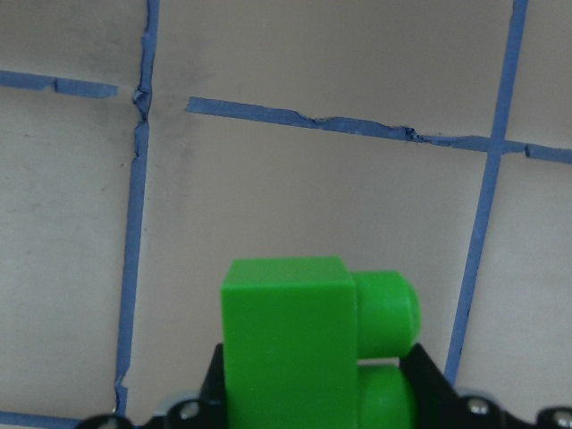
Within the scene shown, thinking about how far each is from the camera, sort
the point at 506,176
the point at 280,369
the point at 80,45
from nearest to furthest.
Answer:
1. the point at 280,369
2. the point at 80,45
3. the point at 506,176

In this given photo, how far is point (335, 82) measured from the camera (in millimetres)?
274

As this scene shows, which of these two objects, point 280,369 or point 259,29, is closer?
point 280,369

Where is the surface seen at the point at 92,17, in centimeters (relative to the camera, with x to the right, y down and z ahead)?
(-12.3, -12.6, 26.2)

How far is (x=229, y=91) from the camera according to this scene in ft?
0.89

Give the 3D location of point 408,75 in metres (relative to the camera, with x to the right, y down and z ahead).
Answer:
(0.081, -0.093, 0.275)

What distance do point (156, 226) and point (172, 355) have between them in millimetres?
95

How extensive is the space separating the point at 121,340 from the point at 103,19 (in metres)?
0.22

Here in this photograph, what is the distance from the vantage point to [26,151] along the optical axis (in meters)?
0.27

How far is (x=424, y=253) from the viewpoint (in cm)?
29.5

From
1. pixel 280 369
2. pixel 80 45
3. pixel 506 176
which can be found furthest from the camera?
pixel 506 176

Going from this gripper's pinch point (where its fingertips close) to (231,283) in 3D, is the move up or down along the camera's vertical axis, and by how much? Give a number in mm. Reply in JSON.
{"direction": "up", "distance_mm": 38}

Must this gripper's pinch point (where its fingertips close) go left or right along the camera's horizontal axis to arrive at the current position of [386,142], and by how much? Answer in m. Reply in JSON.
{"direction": "right", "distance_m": 0.055}

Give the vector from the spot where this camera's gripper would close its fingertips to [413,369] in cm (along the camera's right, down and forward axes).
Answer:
(3.0, -0.7, -2.3)

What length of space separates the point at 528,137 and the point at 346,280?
233mm

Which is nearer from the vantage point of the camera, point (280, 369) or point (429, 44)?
point (280, 369)

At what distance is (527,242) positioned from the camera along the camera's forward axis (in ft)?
0.97

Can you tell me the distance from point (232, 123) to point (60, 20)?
0.12 m

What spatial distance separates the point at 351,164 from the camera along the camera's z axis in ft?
0.93

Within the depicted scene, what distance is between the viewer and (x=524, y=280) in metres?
0.30

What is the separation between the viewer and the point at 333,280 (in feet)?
0.40

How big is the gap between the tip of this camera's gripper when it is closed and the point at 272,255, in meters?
0.14

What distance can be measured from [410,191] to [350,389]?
0.19 m

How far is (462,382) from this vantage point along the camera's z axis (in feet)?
1.02

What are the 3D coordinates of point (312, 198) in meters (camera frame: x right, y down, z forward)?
(0.017, -0.012, 0.285)

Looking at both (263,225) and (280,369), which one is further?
(263,225)

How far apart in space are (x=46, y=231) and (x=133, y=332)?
0.300 ft
